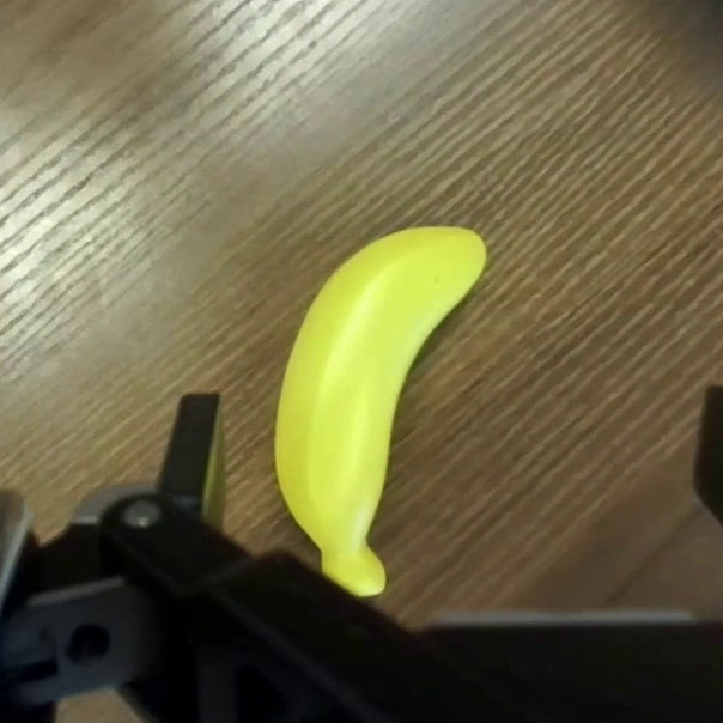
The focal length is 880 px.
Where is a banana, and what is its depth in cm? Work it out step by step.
Position in the image: (340, 400)
Edge pixels: (314, 545), (413, 227)
Size in pixels = sqrt((413 - 314)^2 + (545 - 227)^2) = 333 px
Real size ≈ 8.6 cm
Depth = focal length * real size / size in pixels = 880 * 8.6 / 333 = 22.7 cm
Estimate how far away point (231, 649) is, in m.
0.09
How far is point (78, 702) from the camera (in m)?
0.24
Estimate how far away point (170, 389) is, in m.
0.24
